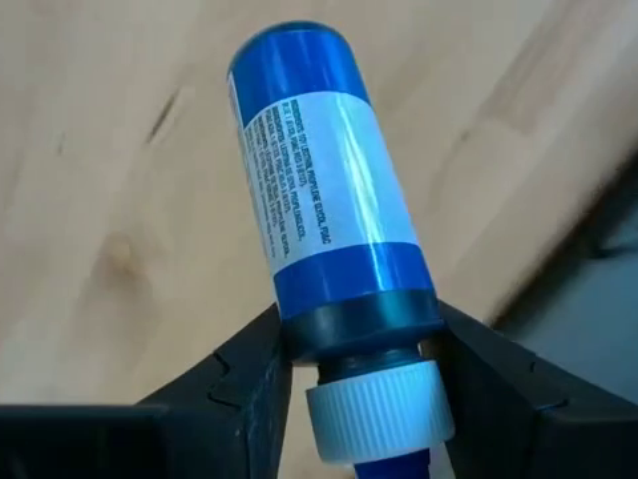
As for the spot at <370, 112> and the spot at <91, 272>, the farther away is the spot at <91, 272>.
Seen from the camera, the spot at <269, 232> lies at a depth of 9.0 cm.
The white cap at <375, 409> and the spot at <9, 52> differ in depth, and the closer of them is the white cap at <375, 409>.
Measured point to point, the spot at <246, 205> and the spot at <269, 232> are 14.4 cm apart.
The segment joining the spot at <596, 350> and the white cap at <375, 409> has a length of 30.2 cm.
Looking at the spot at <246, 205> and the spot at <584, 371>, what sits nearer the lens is the spot at <246, 205>.
